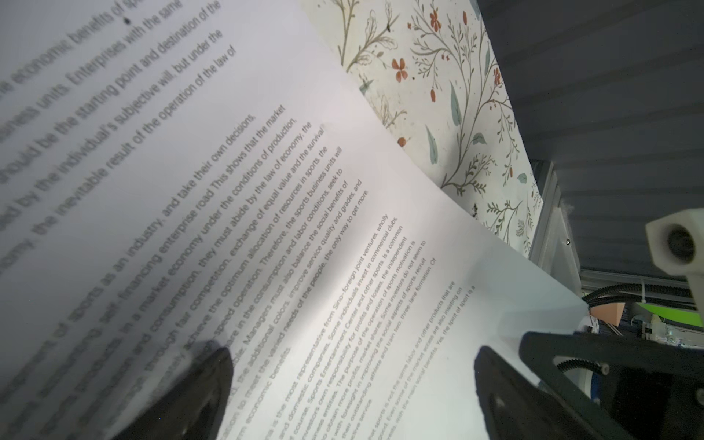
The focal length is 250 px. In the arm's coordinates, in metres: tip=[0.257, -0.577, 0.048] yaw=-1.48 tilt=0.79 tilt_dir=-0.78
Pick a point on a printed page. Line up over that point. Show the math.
Printed page: pixel (218, 208)
Going straight down, the gripper lands at: (308, 333)
Error right in the picture ≈ -0.039 m
Error up in the picture ≈ 0.055 m
Picture right, in the arm's axes = (cos(yaw), sin(yaw)) = (cos(-1.48), sin(-1.48)) = (0.091, -0.996)
Picture up, in the arm's axes = (-sin(yaw), cos(yaw)) = (0.996, 0.091)
Move = error right × picture right + error up × picture up = -0.039 × (0.091, -0.996) + 0.055 × (0.996, 0.091) = (0.051, 0.044) m
New position = tip + move = (0.257, -0.577) + (0.051, 0.044) = (0.308, -0.533) m
Length of the move = √(0.051² + 0.044²) = 0.067 m
Already lined up (within 0.02 m)? 0.067 ≥ 0.02, so no
